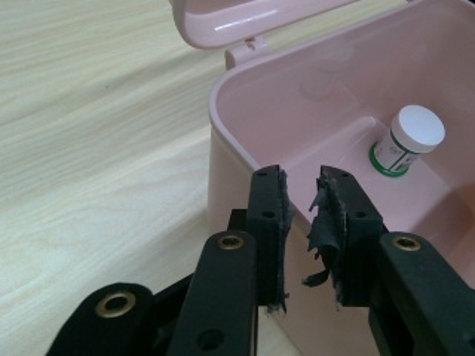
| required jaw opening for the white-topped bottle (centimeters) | 3.0 |
